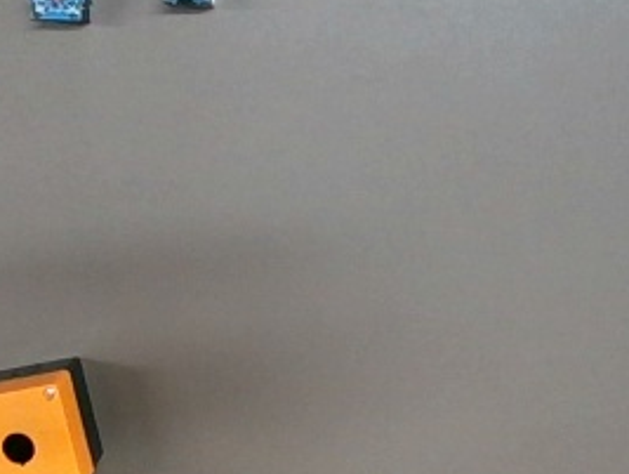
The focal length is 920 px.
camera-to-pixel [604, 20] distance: 613mm.
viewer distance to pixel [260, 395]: 656mm.
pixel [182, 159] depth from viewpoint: 627mm.
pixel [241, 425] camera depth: 660mm.
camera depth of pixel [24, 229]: 634mm.
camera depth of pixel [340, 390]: 656mm.
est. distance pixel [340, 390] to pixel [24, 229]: 250mm.
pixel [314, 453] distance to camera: 665mm.
